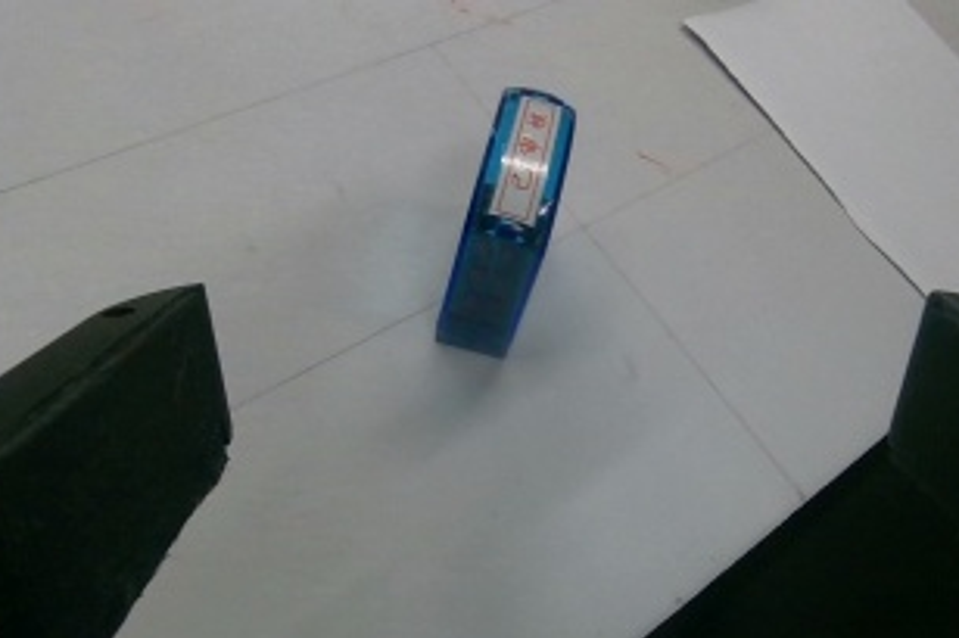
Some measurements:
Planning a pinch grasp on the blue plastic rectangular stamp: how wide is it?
1.8 centimeters.
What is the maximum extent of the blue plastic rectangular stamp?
7.0 centimeters.
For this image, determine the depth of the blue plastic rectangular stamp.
15.1 centimeters.
